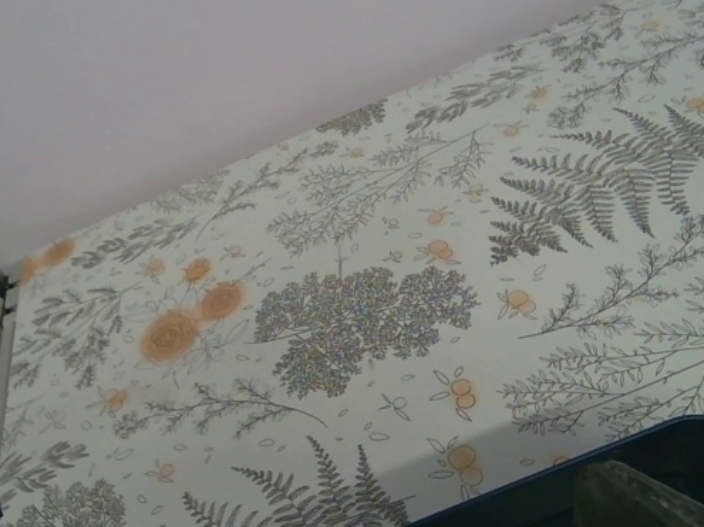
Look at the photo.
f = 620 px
Q: Say the depth of the point at (425, 276).
A: Roughly 36.7 cm from the viewpoint.
Q: Say the depth of the point at (448, 97).
A: Roughly 47.2 cm from the viewpoint.
Q: Say the depth of the point at (263, 60).
A: Roughly 45.7 cm from the viewpoint.
